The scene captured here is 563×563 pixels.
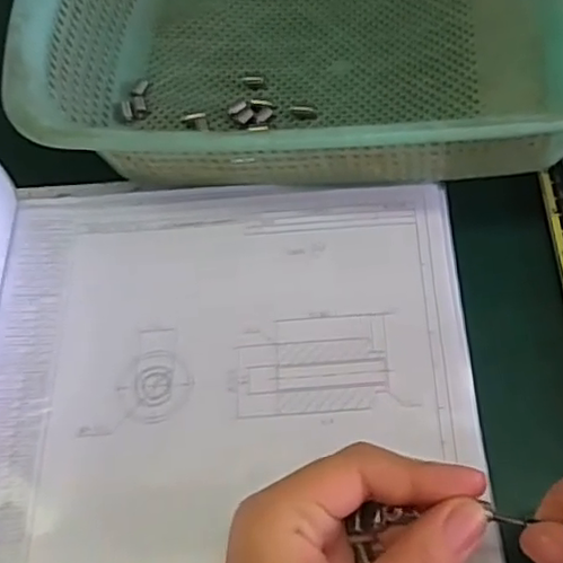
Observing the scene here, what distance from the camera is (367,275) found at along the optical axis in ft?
1.075

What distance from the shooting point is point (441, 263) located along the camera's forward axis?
32.7 centimetres

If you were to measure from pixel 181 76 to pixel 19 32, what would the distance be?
96 millimetres

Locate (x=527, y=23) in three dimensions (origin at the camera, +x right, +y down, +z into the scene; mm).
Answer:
(137, -143, 373)

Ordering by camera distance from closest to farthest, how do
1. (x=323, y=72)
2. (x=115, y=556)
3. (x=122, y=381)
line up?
(x=115, y=556), (x=122, y=381), (x=323, y=72)

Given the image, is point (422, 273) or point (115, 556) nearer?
point (115, 556)

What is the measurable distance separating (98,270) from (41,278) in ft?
0.088

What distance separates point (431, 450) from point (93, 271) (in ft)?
0.589

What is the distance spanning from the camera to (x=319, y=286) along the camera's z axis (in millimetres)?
328

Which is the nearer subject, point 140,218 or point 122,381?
point 122,381

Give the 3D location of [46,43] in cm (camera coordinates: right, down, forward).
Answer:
(-11.4, -11.8, 35.3)

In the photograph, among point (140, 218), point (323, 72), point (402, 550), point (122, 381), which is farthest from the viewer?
point (323, 72)

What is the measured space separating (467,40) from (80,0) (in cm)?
21.3

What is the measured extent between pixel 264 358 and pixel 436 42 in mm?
210

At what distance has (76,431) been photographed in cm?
31.0

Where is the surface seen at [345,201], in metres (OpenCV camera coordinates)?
(0.033, -0.040, 0.347)

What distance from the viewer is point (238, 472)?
295 millimetres

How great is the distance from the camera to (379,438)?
0.295 metres

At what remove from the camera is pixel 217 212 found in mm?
358

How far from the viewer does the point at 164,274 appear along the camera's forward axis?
0.341 m

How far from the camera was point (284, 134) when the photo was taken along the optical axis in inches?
11.53

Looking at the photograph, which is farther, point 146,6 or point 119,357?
point 146,6

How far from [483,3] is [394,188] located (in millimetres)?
135
